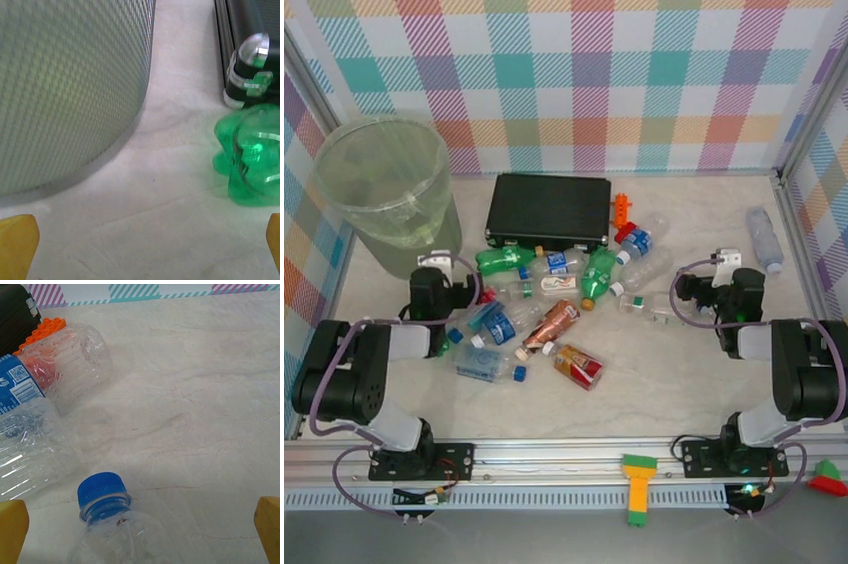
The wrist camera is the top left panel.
<question>Before grasping the crumpled green plastic bottle at [269, 161], what lateral and vertical alignment move is needed in inches?</question>
<answer>2.4 to the right and 0.4 up</answer>
<question>How far does the hand need to go straight ahead to be even with the crumpled green plastic bottle at [269, 161] in inches? Leave out the unit.</question>
<answer>1.3</answer>
